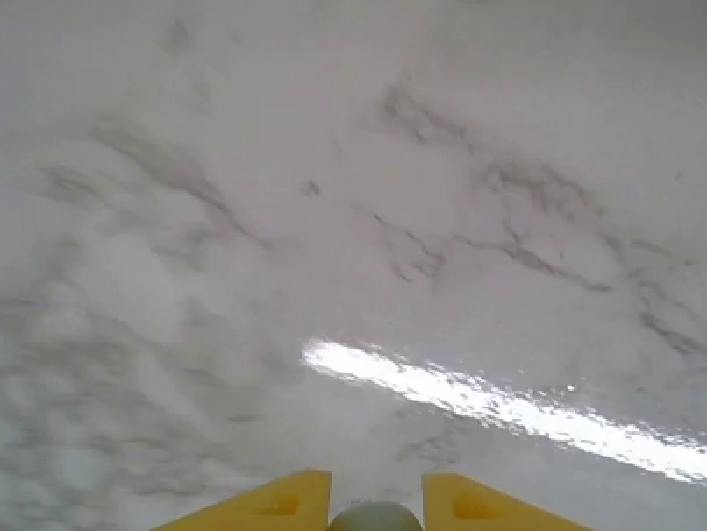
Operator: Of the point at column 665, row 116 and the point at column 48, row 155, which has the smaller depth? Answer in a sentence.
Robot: The point at column 665, row 116 is in front.
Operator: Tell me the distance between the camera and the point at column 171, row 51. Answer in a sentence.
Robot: That's 0.240 m.
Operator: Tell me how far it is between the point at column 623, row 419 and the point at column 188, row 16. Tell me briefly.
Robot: ~0.190 m
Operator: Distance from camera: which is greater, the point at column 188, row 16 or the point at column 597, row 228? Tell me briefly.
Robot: The point at column 188, row 16.
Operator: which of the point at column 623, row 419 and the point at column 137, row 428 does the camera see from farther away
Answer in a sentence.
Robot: The point at column 137, row 428 sits farther back.
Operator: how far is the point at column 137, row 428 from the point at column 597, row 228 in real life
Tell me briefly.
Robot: About 0.204 m.
